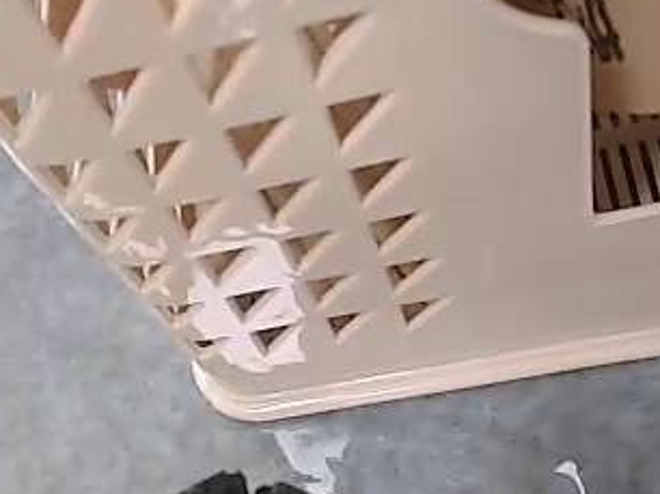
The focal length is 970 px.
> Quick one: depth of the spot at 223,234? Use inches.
I'd say 6.6 in.
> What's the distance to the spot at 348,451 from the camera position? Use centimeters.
Roughly 22.2 cm.
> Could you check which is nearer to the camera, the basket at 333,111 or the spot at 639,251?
The nearer one is the basket at 333,111.
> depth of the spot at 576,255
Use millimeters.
The camera is 183 mm from the spot at 576,255.
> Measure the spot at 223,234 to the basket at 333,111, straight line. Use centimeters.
It comes to 3.5 cm.
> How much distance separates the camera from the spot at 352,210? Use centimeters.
It's about 16.5 cm away.
